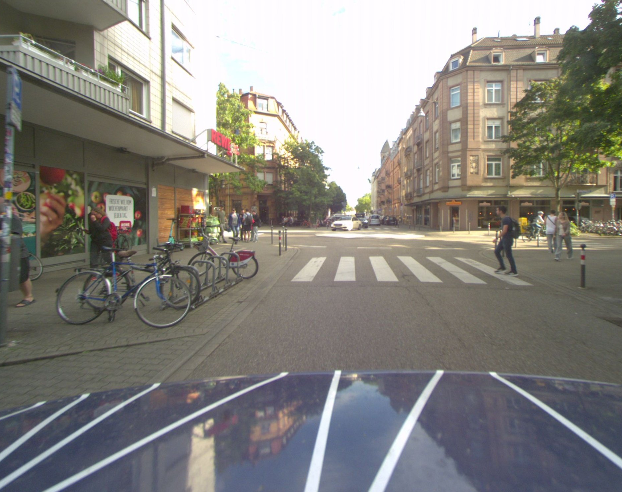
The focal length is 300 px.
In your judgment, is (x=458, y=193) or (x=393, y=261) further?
(x=458, y=193)

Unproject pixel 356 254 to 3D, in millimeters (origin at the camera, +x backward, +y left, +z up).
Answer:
(-11951, -1891, -327)

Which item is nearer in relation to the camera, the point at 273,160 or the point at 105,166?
the point at 105,166

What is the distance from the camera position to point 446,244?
49.0 ft

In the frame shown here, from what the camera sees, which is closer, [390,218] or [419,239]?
[419,239]

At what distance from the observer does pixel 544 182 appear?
25788 millimetres

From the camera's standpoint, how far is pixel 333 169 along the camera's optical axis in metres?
42.6

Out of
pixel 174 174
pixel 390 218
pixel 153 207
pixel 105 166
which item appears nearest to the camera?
pixel 105 166

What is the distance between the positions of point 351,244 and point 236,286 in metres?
9.00

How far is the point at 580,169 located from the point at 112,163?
2914 centimetres

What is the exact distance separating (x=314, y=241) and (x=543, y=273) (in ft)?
39.3

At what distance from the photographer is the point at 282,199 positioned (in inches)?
1550

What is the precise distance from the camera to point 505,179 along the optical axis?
26278mm

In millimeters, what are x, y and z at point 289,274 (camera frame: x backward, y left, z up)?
(-8814, 551, -774)

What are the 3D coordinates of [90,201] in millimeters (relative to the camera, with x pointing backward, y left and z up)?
(-8754, 5933, 1244)

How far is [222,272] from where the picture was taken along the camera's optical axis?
7.35 meters

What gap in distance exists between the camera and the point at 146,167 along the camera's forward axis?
424 inches

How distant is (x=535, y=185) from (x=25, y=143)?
109ft

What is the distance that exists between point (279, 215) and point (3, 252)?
40534 mm

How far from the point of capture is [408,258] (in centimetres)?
1067

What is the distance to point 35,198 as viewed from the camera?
7.35 metres

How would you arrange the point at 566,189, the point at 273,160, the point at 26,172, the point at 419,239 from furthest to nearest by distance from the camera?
1. the point at 273,160
2. the point at 566,189
3. the point at 419,239
4. the point at 26,172

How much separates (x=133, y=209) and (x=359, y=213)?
31920mm
